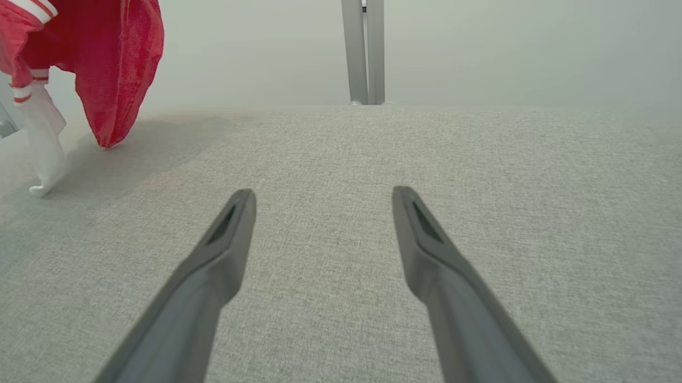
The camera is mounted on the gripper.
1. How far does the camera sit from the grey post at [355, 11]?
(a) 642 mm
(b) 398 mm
a
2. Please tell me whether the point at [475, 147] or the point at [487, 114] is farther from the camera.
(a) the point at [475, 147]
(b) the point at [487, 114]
b
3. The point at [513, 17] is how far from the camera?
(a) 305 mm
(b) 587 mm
b
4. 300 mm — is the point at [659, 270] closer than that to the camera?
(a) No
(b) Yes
b
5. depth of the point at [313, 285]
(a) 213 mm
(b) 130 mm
a
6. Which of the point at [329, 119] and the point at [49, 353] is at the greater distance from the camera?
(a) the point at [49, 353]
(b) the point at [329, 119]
b
